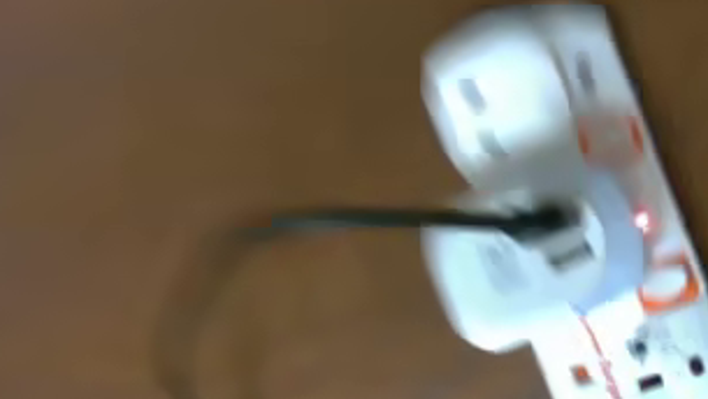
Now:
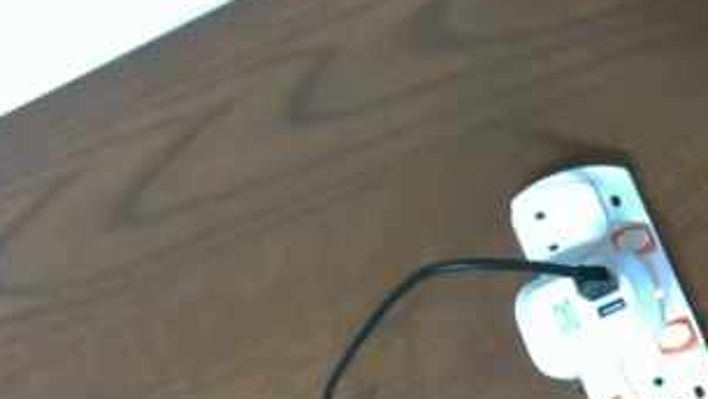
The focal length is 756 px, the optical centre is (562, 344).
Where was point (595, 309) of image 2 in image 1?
[547, 262]
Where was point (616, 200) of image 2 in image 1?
[585, 75]
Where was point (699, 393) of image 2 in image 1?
[696, 367]
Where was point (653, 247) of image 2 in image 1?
[638, 148]
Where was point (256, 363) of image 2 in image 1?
[104, 288]
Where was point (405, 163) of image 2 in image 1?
[284, 1]
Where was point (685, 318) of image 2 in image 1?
[681, 256]
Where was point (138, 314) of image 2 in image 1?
out of view
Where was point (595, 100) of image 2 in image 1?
out of view
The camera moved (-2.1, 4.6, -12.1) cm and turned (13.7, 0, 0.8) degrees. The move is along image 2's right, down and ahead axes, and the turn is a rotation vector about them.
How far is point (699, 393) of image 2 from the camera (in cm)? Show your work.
Same point in image 1: (696, 367)
Lens distortion: small
Without the rotation = (696, 367) rotated by (-13.7, 0, -0.8) degrees = (703, 551)
Shift in y = 551 - 393 = 158 px
Pixels from centre = 551 - 344 = 207 px
Depth = (focal length × move down - pixels from centre × move ahead) / shift = (756 × 4.6 - 207 × (-12.1)) / 158 = (3477.6 - (-2504.7)) / 158 = 5982.3 / 158 = 37.9 cm
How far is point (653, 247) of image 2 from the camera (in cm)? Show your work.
Same point in image 1: (638, 148)
Lens distortion: small
Without the rotation = (638, 148) rotated by (-13.7, 0, -0.8) degrees = (634, 332)
Shift in y = 332 - 247 = 85 px
Pixels from centre = 332 - 344 = -12 px
Depth = (focal length × move down - pixels from centre × move ahead) / shift = (756 × 4.6 - (-12) × (-12.1)) / 85 = (3477.6 - 145.2) / 85 = 3332.4 / 85 = 39.2 cm
